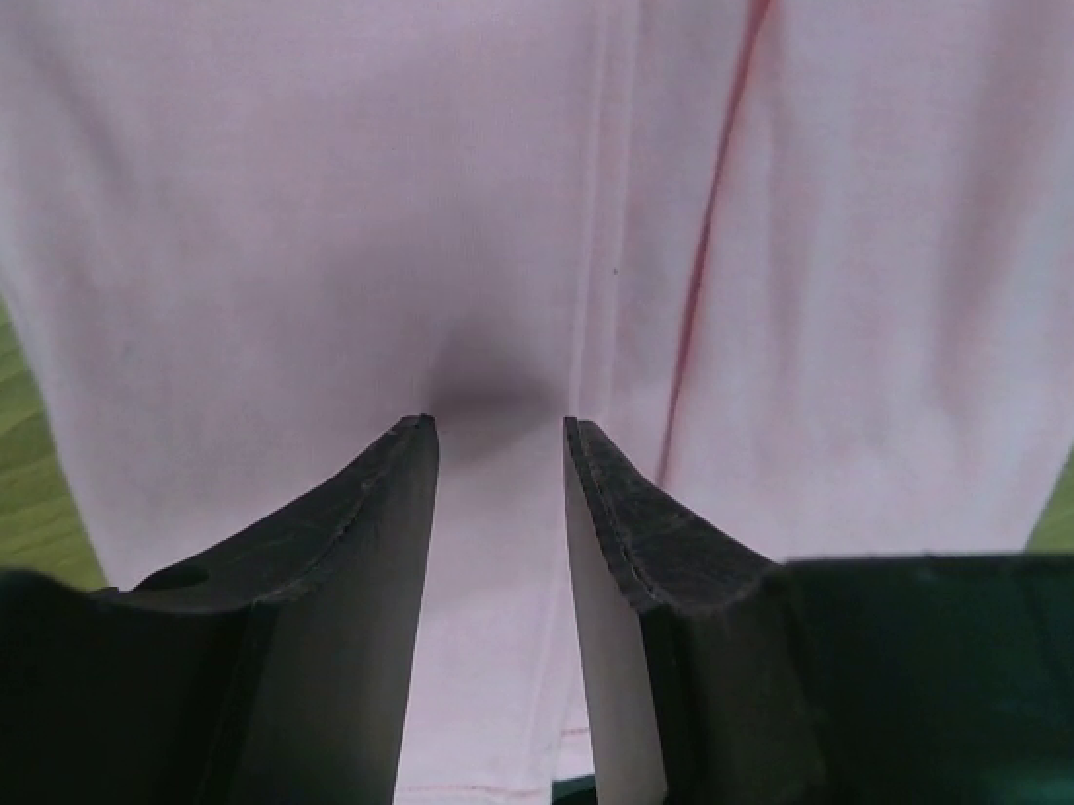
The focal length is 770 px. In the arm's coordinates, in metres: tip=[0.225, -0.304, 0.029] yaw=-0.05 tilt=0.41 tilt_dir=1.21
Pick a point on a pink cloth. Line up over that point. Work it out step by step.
Pink cloth: at (749, 170)
Where the gripper would land: (493, 404)
Error right in the picture: about 0.048 m
Error up in the picture: about 0.048 m
Picture right, in the arm's axes = (cos(yaw), sin(yaw)) = (cos(-0.05), sin(-0.05)) = (0.999, -0.050)
Picture up, in the arm's axes = (-sin(yaw), cos(yaw)) = (0.050, 0.999)
Move = error right * picture right + error up * picture up = 0.048 * (0.999, -0.050) + 0.048 * (0.050, 0.999) = (0.050, 0.046) m
Goal = tip + move = (0.225, -0.304) + (0.050, 0.046) = (0.275, -0.258) m
Length of the move = sqrt(0.050^2 + 0.046^2) = 0.068 m
Lined up already (within 0.02 m)? 0.068 >= 0.02, so no
